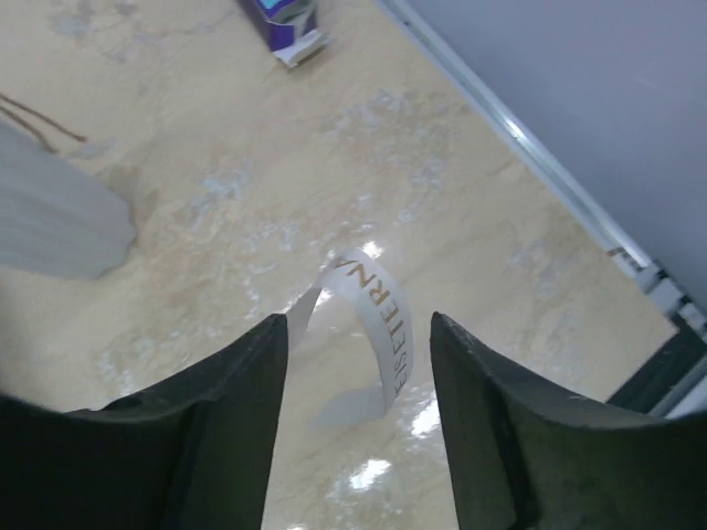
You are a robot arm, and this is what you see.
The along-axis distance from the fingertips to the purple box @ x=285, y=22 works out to 31.0 cm.
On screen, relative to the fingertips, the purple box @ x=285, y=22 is higher.
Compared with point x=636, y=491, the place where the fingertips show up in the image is higher.
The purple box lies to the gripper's left.
